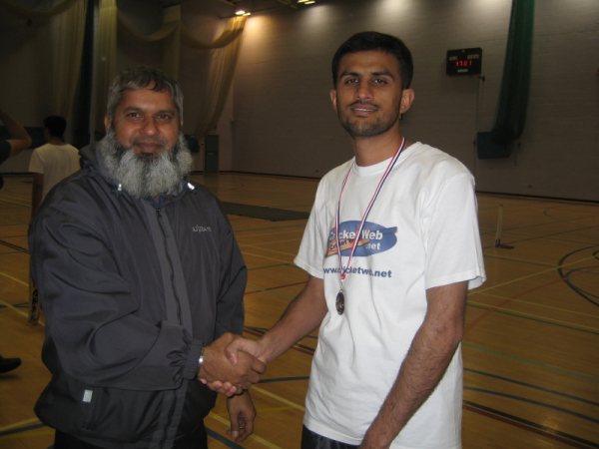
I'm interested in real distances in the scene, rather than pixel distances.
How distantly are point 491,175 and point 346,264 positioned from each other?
53.6 feet

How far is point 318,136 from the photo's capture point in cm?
2106

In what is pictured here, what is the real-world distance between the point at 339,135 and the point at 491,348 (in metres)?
16.4

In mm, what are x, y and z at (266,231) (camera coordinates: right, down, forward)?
(-586, 131, 9992)

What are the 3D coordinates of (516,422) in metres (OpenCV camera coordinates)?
(1.21, 1.11, 3.19)

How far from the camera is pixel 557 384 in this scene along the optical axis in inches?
148

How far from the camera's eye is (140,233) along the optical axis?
5.72 ft

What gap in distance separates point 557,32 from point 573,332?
1293cm

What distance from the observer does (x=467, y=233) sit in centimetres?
147

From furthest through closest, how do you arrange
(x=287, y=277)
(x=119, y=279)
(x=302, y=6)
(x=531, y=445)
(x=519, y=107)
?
1. (x=302, y=6)
2. (x=519, y=107)
3. (x=287, y=277)
4. (x=531, y=445)
5. (x=119, y=279)

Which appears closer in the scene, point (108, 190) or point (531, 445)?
point (108, 190)

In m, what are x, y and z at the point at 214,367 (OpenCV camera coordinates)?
(-0.26, 0.44, 1.74)

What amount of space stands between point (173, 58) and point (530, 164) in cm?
1250

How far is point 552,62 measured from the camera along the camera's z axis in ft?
50.9

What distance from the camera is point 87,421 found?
163 centimetres

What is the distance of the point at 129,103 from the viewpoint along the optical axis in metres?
1.94

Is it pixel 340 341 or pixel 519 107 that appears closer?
pixel 340 341

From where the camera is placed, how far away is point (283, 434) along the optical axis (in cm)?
301

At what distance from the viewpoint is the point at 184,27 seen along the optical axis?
69.2 ft

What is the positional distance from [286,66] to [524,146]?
31.7 ft

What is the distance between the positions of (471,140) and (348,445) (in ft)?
54.1

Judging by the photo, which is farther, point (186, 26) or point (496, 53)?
point (186, 26)

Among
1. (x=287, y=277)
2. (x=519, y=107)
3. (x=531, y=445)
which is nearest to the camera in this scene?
(x=531, y=445)
